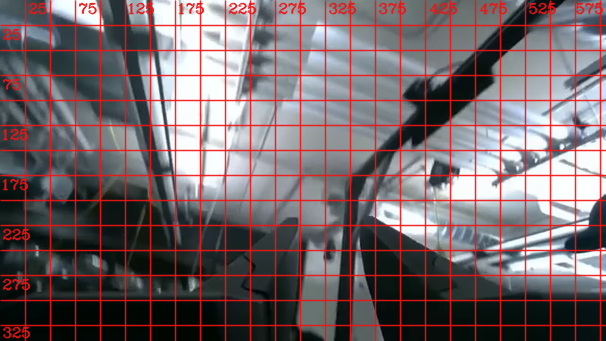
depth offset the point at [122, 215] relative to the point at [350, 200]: 2.56 metres
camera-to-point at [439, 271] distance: 0.07 metres
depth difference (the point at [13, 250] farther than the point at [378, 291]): 3.18 metres
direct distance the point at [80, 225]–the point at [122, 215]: 0.44 metres
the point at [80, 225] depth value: 3.47 metres
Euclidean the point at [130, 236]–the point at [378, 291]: 4.17 metres
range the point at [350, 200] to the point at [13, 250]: 4.03 metres
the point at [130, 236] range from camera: 3.62 metres
